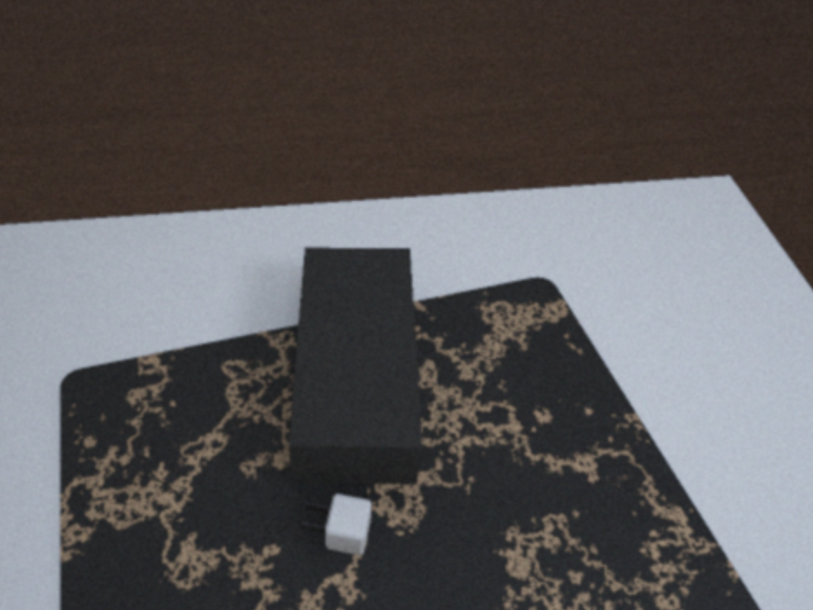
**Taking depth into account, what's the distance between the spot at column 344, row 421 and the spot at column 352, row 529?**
~0.063 m

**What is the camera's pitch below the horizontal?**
~48 degrees

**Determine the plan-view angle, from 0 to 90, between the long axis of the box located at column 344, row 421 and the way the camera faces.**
~6 degrees

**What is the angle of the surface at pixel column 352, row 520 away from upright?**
~90 degrees

